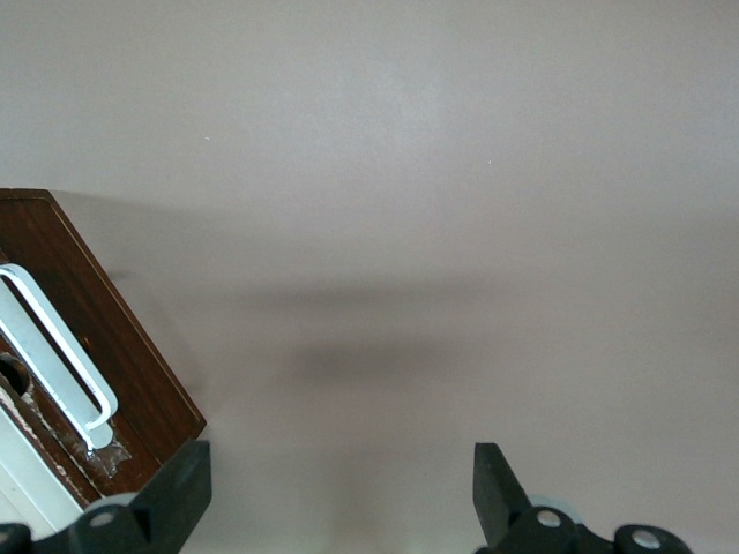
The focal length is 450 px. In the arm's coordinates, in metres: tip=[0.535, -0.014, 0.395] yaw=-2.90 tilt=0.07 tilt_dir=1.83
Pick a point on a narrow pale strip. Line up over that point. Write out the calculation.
Narrow pale strip: pixel (29, 485)
Where the gripper would land: (360, 246)
Error right in the image ≈ -0.285 m
Error up in the image ≈ -0.169 m
Image right, in the arm's axes = (cos(yaw), sin(yaw)) = (cos(-2.90), sin(-2.90)) = (-0.971, -0.239)
Image up, in the arm's axes = (-sin(yaw), cos(yaw)) = (0.239, -0.971)
Move = error right × image right + error up × image up = -0.285 × (-0.971, -0.239) + (-0.169) × (0.239, -0.971) = (0.236, 0.232) m
New position = tip + move = (0.535, -0.014) + (0.236, 0.232) = (0.771, 0.218) m
Length of the move = √(0.236² + 0.232²) = 0.331 m
Lined up already (within 0.02 m)? 0.331 ≥ 0.02, so no
